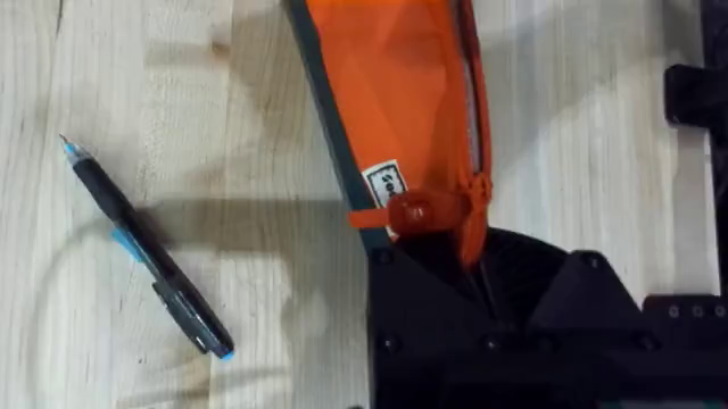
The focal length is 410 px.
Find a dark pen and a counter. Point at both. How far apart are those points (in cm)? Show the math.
Dark pen: pixel (149, 256), depth ≈ 22.0 cm
Counter: pixel (138, 170), depth ≈ 23.1 cm
Difference across the image ≈ 4.8 cm
Depth difference = 23.1 - 22.0 = 1.1 cm
Distance = √(difference across the image² + depth difference²) = √(4.8² + 1.1²) = 4.9 cm
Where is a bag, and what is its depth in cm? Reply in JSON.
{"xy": [398, 80], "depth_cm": 18.9}
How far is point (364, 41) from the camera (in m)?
0.19
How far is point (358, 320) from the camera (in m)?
0.25
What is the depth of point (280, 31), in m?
0.26
